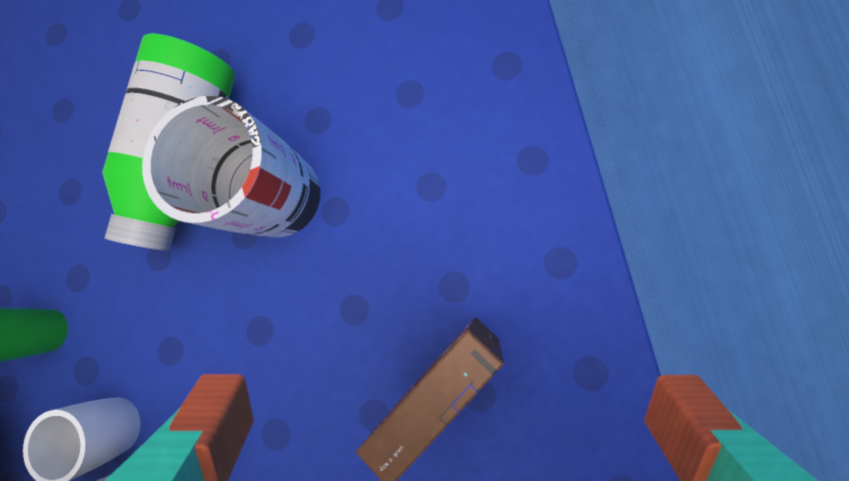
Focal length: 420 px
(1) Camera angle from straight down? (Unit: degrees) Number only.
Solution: 11
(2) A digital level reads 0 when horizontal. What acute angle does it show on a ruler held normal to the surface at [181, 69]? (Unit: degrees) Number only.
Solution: 53
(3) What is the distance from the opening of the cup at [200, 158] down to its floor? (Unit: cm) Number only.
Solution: 6.7
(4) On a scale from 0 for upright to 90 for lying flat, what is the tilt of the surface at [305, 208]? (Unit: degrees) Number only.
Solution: 4
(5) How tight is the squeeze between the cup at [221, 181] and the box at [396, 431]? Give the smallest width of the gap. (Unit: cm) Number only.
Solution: 10.1
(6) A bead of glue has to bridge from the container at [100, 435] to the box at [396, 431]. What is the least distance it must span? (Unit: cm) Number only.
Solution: 15.3
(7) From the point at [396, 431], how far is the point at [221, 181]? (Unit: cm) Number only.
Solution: 16.3
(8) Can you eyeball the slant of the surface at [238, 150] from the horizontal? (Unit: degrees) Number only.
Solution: 87
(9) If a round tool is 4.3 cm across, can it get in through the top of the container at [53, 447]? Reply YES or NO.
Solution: NO
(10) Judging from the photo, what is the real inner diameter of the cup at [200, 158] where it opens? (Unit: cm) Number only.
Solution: 4.7
